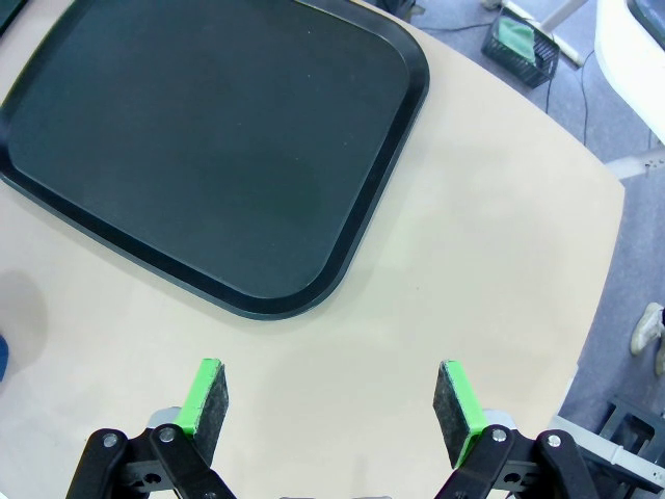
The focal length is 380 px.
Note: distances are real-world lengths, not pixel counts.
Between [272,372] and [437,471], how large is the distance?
171 mm

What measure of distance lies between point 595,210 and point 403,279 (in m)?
0.222

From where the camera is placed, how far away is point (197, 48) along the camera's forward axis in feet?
0.858

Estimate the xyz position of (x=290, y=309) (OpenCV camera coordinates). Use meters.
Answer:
(-0.030, 0.036, 0.261)

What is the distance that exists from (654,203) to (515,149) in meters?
1.708

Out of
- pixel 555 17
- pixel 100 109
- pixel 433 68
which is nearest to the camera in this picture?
pixel 100 109

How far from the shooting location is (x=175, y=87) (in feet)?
0.848

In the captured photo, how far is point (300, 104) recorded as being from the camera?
0.272 metres

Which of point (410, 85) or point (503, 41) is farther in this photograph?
point (503, 41)

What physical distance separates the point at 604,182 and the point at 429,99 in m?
0.211

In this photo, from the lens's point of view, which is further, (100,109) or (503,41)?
(503,41)

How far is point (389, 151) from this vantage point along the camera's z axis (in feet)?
0.912

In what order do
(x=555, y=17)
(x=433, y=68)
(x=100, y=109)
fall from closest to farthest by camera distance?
(x=100, y=109)
(x=433, y=68)
(x=555, y=17)

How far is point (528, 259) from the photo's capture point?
0.975 ft

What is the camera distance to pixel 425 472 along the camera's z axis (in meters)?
0.280

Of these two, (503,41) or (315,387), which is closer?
(315,387)

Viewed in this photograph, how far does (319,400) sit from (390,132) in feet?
0.701

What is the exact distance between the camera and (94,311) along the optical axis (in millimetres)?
247

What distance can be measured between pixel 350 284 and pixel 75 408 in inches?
9.92

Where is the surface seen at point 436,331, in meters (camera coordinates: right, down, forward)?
(0.081, 0.058, 0.284)

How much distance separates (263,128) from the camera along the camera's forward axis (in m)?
0.267

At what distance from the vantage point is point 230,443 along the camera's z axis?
25.9 cm

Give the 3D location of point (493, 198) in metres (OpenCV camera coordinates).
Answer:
(0.134, -0.050, 0.293)
